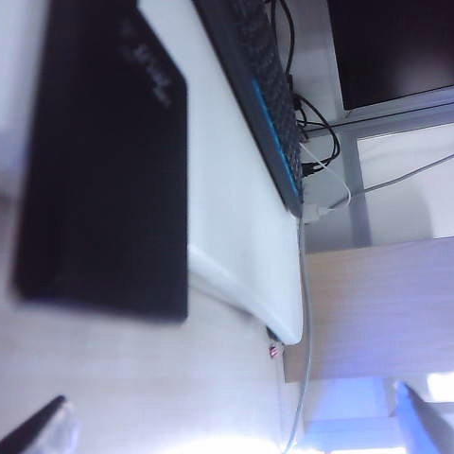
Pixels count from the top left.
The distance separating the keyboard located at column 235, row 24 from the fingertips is 26.5 centimetres.
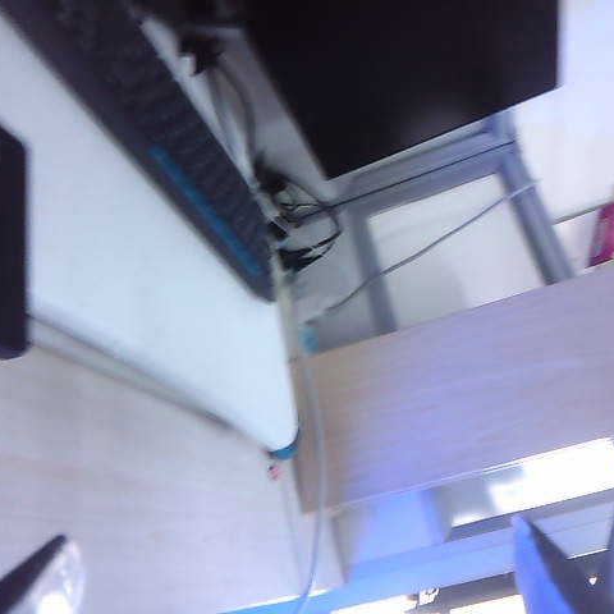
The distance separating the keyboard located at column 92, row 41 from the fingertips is 38.8 centimetres.
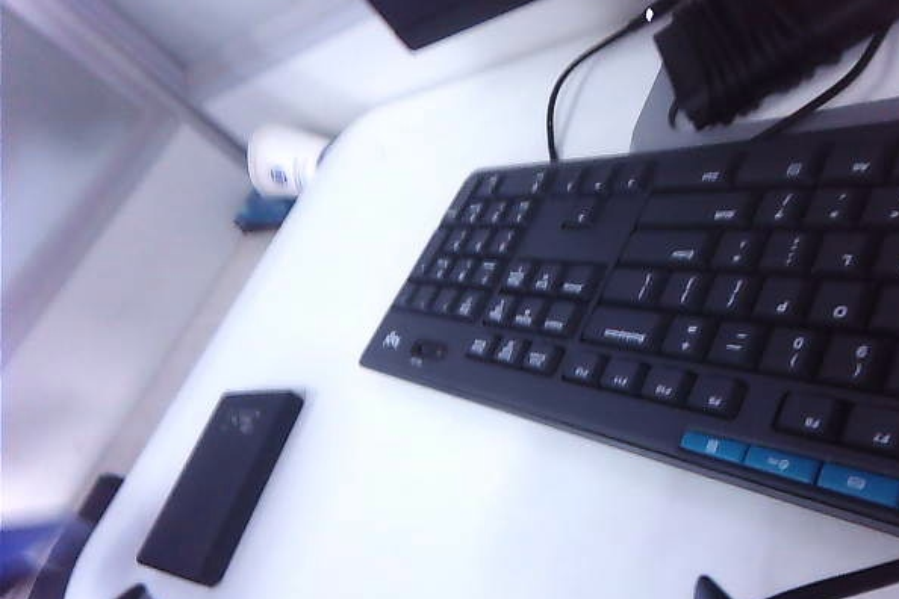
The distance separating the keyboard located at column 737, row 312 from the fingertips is 18.1 centimetres.
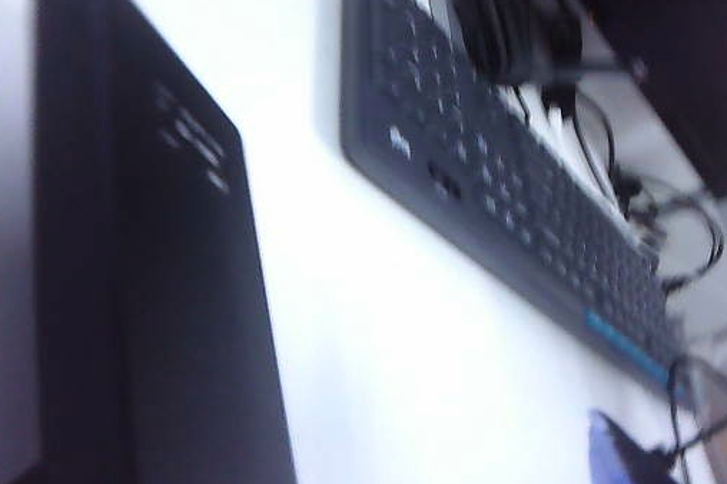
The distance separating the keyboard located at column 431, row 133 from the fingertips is 18.7 centimetres.
